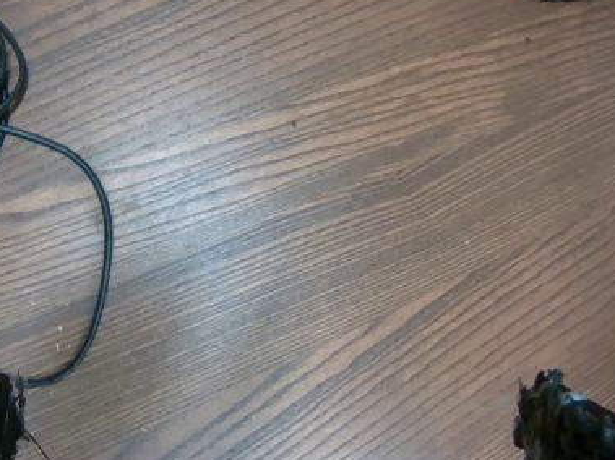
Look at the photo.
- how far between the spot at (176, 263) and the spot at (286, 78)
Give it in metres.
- 0.15 metres
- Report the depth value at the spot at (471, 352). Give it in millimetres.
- 392 millimetres
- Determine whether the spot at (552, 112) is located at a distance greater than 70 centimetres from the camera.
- no
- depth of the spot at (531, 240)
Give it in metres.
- 0.42 metres
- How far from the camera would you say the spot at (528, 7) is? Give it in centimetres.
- 44 centimetres
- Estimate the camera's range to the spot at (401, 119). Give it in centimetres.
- 39 centimetres
